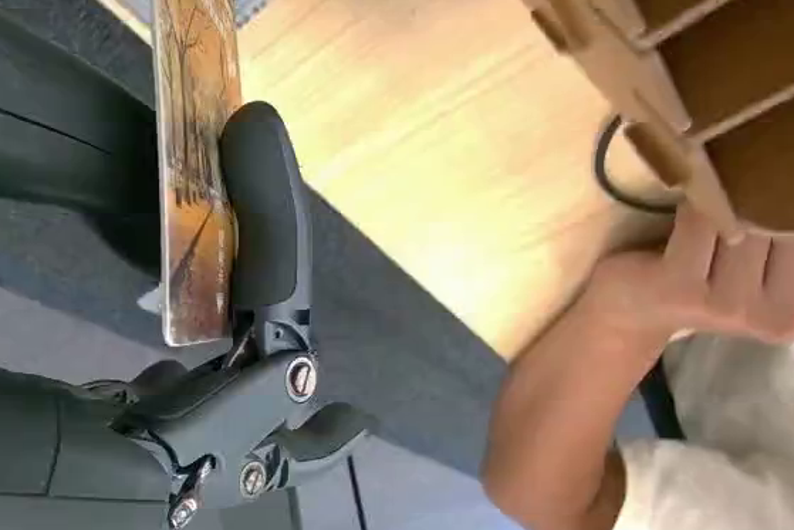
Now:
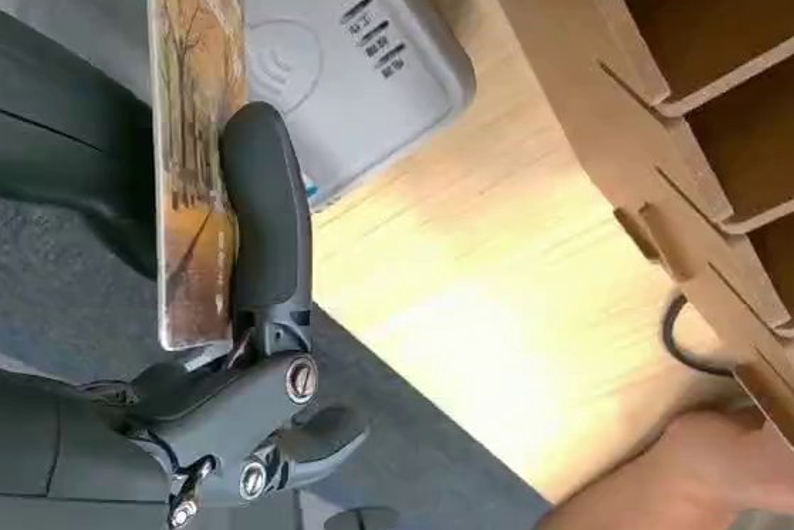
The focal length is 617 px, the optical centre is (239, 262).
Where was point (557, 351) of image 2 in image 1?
[496, 193]
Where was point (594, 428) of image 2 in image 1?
[537, 276]
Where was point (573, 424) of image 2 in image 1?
[516, 272]
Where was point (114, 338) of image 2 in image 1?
[92, 260]
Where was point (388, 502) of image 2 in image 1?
[370, 408]
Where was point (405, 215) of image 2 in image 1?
[336, 43]
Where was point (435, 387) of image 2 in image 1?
[382, 235]
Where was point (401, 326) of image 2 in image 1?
[343, 168]
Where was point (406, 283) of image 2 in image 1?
[344, 120]
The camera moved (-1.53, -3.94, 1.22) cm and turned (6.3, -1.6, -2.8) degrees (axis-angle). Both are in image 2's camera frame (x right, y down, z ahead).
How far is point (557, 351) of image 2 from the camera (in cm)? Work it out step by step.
Same point in image 1: (496, 193)
Lens distortion: small
Corrected for the turn = (496, 193) rotated by (-6.3, 1.6, 2.8) degrees = (517, 274)
Disparity in y = 274 - 351 = -77 px
Pixels from centre = 274 - 262 = 12 px
Depth = (focal length * move down - pixels from centre * move ahead) / disparity = (617 * (-3.94) - 12 * 1.22) / (-77) = (-2430.98 - 14.64) / (-77) = -2445.62 / (-77) = 31.8 cm
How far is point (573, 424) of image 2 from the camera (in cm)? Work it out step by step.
Same point in image 1: (516, 272)
Lens distortion: small
Corrected for the turn = (516, 272) rotated by (-6.3, 1.6, 2.8) degrees = (537, 355)
Disparity in y = 355 - 424 = -69 px
Pixels from centre = 355 - 262 = 93 px
Depth = (focal length * move down - pixels from centre * move ahead) / disparity = (617 * (-3.94) - 93 * 1.22) / (-69) = (-2430.98 - 113.46) / (-69) = -2544.44 / (-69) = 36.9 cm
